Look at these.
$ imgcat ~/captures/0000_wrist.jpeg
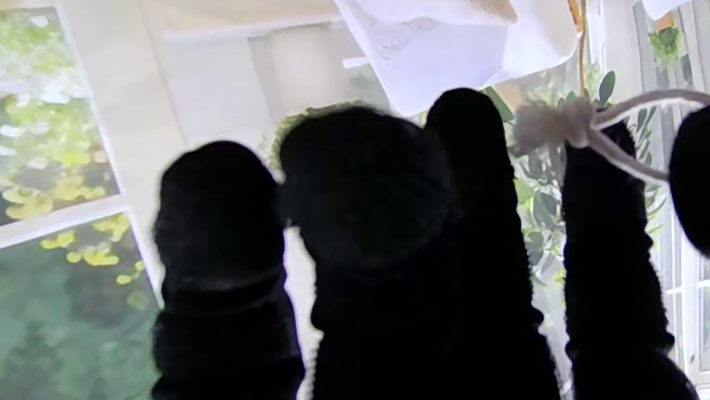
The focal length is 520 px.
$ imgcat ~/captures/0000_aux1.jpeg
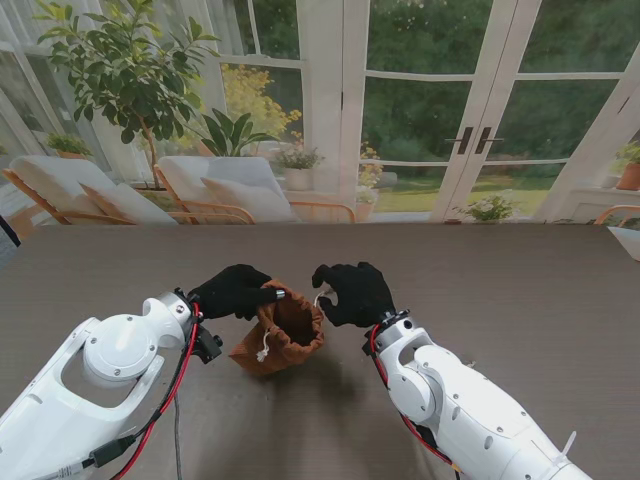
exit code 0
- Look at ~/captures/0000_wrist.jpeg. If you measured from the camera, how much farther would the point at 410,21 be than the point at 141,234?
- Looks like 6.9 cm.
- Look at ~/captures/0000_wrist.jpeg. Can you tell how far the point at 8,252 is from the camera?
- The camera is 37.4 cm from the point at 8,252.
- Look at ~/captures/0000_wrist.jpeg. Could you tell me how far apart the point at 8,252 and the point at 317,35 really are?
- It comes to 25.5 cm.
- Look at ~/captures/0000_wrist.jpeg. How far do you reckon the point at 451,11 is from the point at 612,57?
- I get 29.7 cm.
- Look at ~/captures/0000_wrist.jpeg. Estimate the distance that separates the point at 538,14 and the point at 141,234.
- About 44.3 cm.
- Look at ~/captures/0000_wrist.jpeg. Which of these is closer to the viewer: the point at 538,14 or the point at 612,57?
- Going with the point at 538,14.
